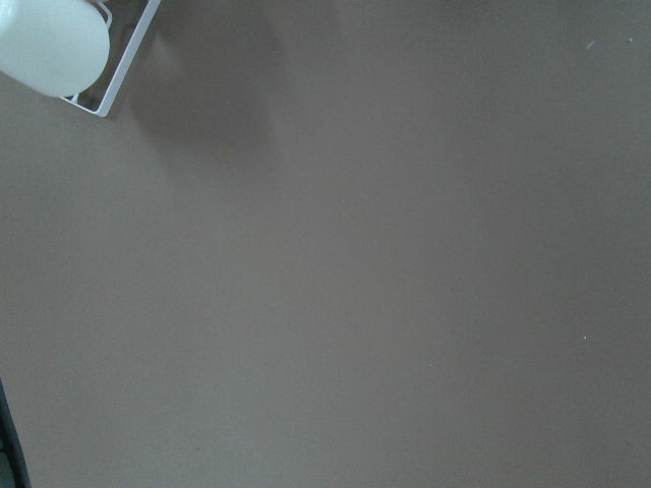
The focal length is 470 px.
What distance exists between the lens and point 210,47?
0.410 metres

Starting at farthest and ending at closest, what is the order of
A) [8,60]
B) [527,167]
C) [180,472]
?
[180,472] > [527,167] > [8,60]

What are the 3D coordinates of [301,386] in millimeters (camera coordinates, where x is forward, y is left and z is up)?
(417, 21, -123)

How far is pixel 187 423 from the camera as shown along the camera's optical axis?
1.389 ft

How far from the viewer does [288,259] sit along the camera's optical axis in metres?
0.413

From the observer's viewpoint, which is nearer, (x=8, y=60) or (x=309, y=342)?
(x=8, y=60)

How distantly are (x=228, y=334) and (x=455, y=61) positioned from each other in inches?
12.05

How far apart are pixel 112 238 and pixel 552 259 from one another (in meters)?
0.383

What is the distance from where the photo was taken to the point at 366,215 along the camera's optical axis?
408 millimetres

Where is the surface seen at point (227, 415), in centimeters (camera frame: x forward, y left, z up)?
(42.1, 8.8, -15.0)

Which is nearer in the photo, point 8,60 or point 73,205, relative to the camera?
point 8,60

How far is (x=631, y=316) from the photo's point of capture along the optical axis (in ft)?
1.311

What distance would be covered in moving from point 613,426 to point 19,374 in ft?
1.732

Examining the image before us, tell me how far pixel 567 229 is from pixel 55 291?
45.1 cm

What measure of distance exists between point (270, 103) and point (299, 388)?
25.1 cm

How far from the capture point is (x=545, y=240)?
40.1 centimetres

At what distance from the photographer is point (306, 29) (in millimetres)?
406

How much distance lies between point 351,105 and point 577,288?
24.7 centimetres

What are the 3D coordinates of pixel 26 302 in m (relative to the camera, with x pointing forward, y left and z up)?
(0.427, 0.271, -0.050)

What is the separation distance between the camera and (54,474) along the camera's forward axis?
43.2 centimetres

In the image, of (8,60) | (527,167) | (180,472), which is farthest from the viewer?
(180,472)

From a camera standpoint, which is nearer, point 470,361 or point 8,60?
point 8,60

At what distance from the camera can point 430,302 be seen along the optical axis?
408 mm
